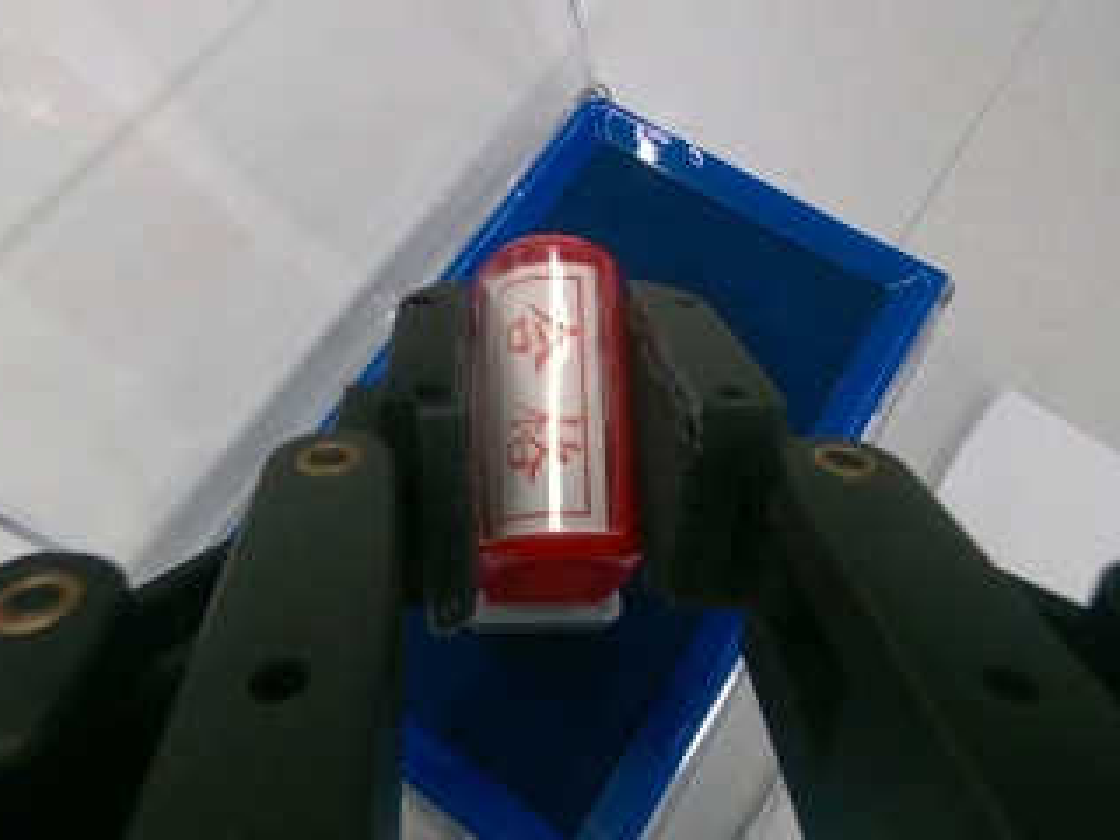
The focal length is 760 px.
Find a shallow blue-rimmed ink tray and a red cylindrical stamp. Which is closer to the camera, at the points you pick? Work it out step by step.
Shallow blue-rimmed ink tray: at (551, 719), depth ≈ 12.1 cm
Red cylindrical stamp: at (551, 446), depth ≈ 10.0 cm
Depths: 10.0 < 12.1
Answer: red cylindrical stamp
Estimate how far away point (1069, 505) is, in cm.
14.5
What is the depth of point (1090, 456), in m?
0.15
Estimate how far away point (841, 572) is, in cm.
6.4
